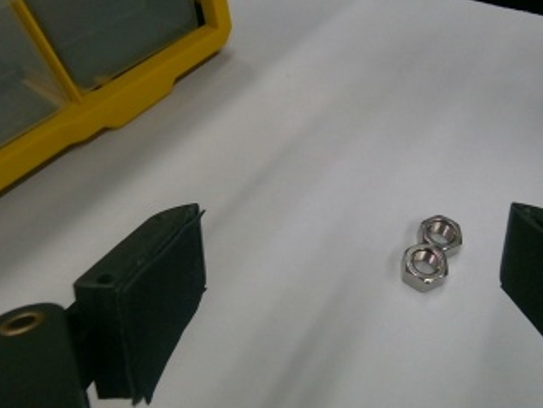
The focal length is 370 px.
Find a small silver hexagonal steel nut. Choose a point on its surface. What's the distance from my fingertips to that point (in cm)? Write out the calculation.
Where the fingertips would meet: pixel (349, 222), depth ≈ 11.2 cm
Small silver hexagonal steel nut: pixel (425, 267), depth ≈ 18.9 cm
Ahead = object depth - fingertip depth = 18.9 - 11.2 = 7.7 cm
Right of the fingertips ≈ 4.6 cm
Down from the fingertips ≈ 2.7 cm
Straight-line distance = √(ahead² + right² + down²) = √(7.7² + 4.6² + 2.7²) = 9.4 cm
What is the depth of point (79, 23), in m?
0.22
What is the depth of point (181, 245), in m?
0.08
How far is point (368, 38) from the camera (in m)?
0.33
